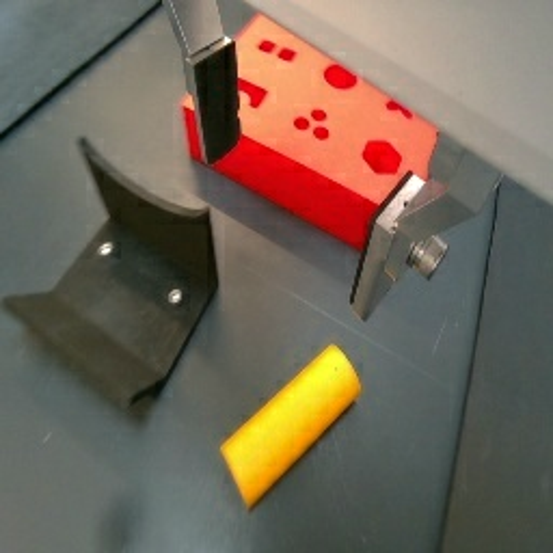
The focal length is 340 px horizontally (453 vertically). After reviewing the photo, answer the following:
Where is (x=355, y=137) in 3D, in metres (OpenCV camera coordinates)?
(0.078, -0.096, 0.310)

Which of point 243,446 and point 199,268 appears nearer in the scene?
point 243,446

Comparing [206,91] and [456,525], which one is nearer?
[206,91]

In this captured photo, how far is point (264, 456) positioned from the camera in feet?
0.708

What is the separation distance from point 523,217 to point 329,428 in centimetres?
23.6

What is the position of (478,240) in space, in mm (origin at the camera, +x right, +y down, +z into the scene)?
(203, -26, 326)

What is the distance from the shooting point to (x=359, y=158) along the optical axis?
11.72 inches

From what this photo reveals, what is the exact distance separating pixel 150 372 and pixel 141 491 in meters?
0.060

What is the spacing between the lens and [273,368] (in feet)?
0.871

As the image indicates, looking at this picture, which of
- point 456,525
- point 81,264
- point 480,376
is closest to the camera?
point 456,525

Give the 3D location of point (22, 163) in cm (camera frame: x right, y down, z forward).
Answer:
(-26.2, -9.0, 35.3)

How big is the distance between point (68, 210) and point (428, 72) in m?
0.350

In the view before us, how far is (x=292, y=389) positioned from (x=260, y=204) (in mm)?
155

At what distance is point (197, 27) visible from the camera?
144 mm

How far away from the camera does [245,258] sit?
0.310m

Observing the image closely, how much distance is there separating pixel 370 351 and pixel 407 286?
63mm

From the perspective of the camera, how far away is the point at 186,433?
0.243 meters

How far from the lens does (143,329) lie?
10.57 inches

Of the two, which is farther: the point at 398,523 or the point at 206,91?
the point at 398,523

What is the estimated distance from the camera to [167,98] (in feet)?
1.336

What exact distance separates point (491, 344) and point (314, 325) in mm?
138

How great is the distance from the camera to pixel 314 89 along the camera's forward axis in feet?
1.112

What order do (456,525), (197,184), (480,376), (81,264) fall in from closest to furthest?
(456,525), (480,376), (81,264), (197,184)
